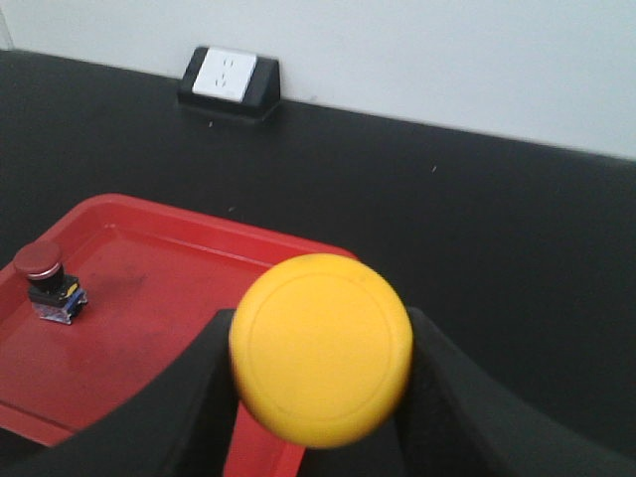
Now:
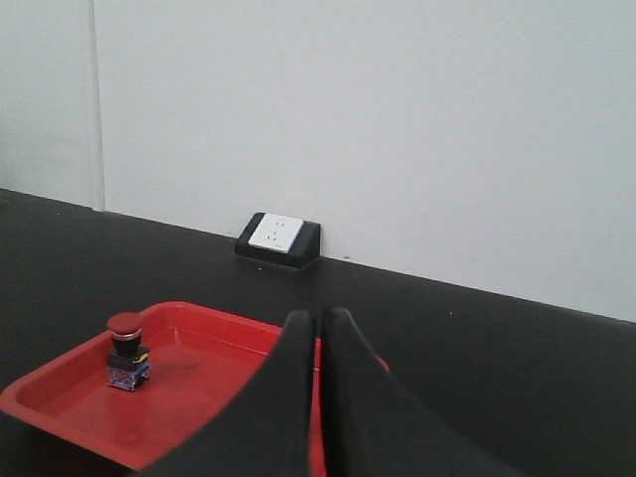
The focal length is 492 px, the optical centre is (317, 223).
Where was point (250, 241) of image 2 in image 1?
[195, 88]
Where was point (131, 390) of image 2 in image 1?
[67, 323]
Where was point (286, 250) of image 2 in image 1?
[239, 99]
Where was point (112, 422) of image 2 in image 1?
[50, 370]
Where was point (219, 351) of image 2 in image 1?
[167, 254]
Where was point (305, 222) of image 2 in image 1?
[259, 58]
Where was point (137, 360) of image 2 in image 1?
[64, 295]
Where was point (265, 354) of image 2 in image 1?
[222, 254]
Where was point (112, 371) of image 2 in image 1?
[39, 306]
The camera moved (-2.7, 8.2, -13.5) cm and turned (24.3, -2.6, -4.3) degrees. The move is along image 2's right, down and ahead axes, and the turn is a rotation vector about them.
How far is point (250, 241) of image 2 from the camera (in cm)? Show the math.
In image 1: (195, 88)
Lens distortion: small
Corrected for the turn = (195, 88) rotated by (-24.3, 2.6, 4.3) degrees = (224, 293)
Shift in y = 293 − 241 = 52 px
Pixels from centre = 293 − 223 = 70 px
Depth = (focal length × move down − pixels from centre × move ahead) / shift = (492 × 8.2 − 70 × (-13.5)) / 52 = (4034.4 − (-945)) / 52 = 4979.4 / 52 = 95.8 cm
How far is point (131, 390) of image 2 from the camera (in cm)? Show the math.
In image 1: (67, 323)
Lens distortion: small
Corrected for the turn = (67, 323) rotated by (-24.3, 2.6, 4.3) degrees = (33, 547)
Shift in y = 547 − 390 = 157 px
Pixels from centre = 547 − 223 = 324 px
Depth = (focal length × move down − pixels from centre × move ahead) / shift = (492 × 8.2 − 324 × (-13.5)) / 157 = (4034.4 − (-4374)) / 157 = 8408.4 / 157 = 53.6 cm
